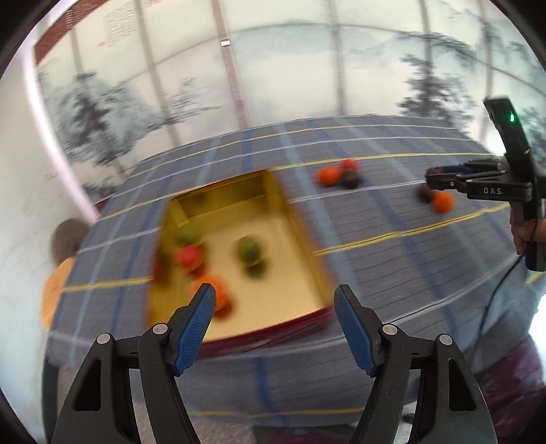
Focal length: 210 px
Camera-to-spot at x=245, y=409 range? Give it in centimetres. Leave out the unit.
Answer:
13.7
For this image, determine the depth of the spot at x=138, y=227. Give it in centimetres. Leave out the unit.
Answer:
35.5
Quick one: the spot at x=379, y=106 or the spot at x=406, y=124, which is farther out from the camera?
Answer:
spot at x=379, y=106
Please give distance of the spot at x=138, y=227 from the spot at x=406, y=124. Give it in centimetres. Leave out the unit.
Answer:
84.3
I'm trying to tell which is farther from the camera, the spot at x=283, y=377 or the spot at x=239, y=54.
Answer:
spot at x=239, y=54
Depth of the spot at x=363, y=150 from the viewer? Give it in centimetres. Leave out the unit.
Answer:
42.5
